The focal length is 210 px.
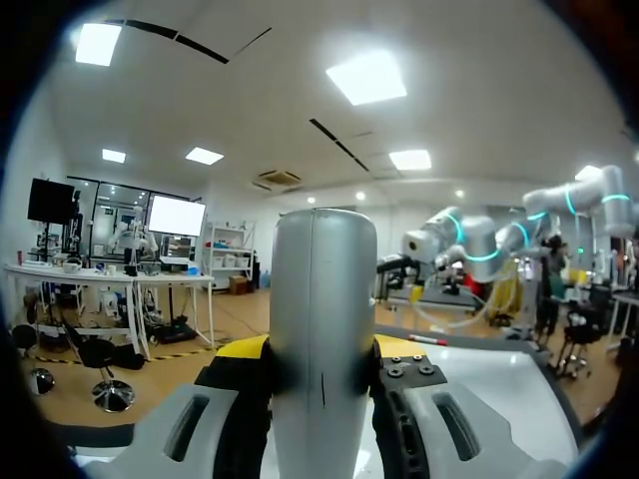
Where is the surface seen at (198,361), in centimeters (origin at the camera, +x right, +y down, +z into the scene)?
(-112.1, 101.6, 142.6)

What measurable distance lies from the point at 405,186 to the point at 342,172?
4.338ft

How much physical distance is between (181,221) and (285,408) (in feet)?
7.409

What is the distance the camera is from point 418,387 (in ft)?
0.178

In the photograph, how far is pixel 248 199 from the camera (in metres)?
4.979

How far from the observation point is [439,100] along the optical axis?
61.16 inches

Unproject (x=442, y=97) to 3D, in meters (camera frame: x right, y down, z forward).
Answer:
(1.207, -1.535, 1.498)

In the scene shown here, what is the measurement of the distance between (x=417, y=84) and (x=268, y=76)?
143.1 centimetres

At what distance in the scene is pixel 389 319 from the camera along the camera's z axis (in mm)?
3322

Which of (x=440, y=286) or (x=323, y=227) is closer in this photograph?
(x=323, y=227)

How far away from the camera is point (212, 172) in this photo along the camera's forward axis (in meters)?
3.786

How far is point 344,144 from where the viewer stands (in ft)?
9.194

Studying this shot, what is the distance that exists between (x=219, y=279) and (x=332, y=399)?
4880mm

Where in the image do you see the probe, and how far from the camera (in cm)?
(321,300), 7.7 cm

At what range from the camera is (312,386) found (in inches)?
2.85

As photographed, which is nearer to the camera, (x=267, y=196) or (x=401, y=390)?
(x=401, y=390)

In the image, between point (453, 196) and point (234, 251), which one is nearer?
point (453, 196)

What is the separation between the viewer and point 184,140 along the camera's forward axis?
2.437 metres
